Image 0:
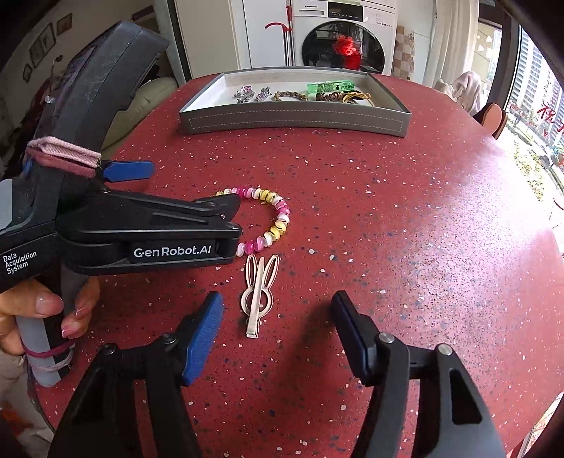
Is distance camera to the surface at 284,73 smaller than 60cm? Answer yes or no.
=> yes
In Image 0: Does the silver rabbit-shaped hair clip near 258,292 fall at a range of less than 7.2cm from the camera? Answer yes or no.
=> no
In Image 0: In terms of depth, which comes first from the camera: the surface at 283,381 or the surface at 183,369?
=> surface at 183,369
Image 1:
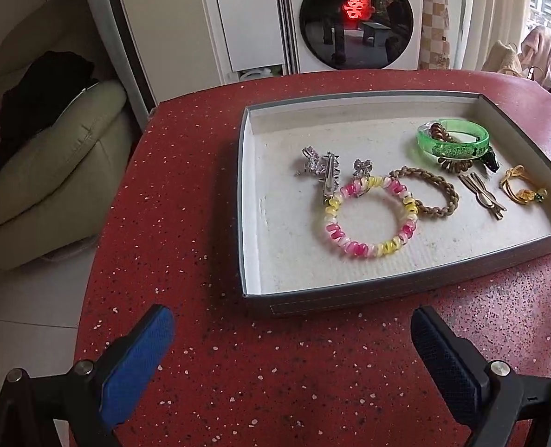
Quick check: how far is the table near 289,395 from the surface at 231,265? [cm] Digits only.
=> 10.1
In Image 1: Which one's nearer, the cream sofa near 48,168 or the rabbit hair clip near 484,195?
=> rabbit hair clip
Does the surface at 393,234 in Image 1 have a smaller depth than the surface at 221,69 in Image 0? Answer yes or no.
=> yes
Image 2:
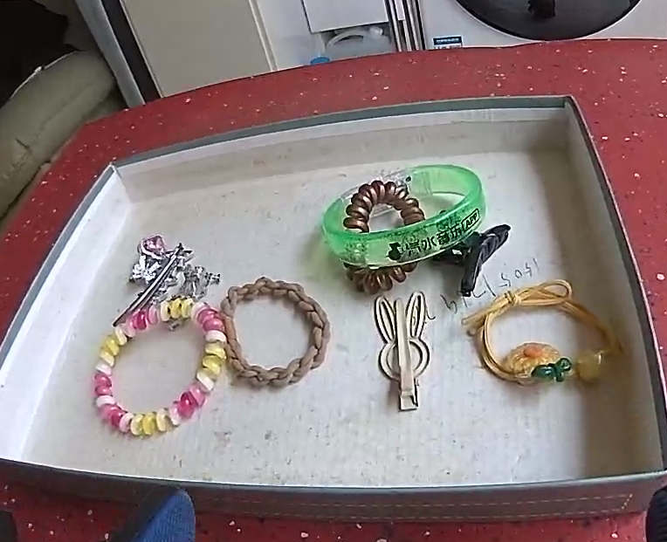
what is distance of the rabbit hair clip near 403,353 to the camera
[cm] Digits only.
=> 20.6
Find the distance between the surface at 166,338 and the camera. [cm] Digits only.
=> 25.6
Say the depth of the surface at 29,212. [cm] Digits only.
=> 42.2
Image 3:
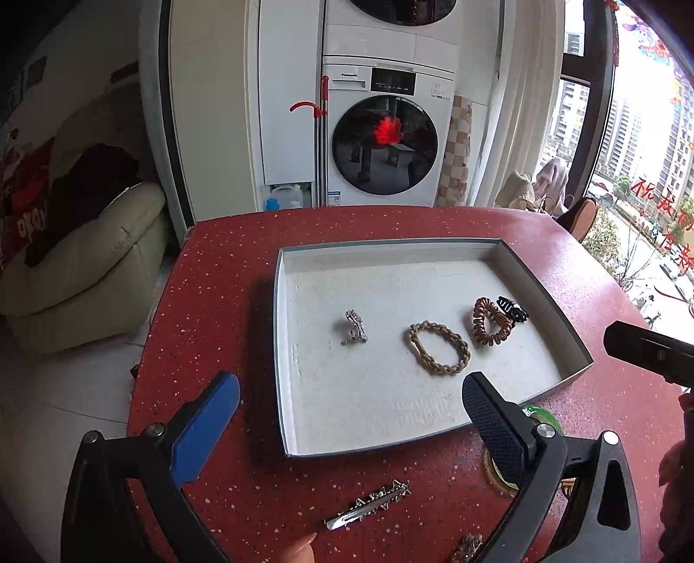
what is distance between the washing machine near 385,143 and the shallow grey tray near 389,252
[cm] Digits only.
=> 98.5
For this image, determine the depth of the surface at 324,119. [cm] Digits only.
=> 79.6
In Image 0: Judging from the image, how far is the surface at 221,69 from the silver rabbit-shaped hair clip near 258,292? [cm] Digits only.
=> 113.8
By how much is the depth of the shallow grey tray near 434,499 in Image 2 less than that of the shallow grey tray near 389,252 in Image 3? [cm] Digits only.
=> 16.2
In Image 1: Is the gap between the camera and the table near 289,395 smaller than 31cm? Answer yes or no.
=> yes
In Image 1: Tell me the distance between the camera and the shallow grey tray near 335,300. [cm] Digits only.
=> 15.5
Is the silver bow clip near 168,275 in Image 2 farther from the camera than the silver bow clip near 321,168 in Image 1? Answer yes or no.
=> yes
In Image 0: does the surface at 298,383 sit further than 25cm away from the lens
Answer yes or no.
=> no
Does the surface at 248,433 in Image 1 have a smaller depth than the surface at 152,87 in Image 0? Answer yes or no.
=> yes
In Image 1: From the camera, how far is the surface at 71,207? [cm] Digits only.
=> 75.8
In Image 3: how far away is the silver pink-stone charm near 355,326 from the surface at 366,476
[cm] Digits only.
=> 12.9
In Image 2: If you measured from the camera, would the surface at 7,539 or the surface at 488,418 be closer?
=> surface at 7,539
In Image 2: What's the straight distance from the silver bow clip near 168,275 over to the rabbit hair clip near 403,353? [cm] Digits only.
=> 14.1
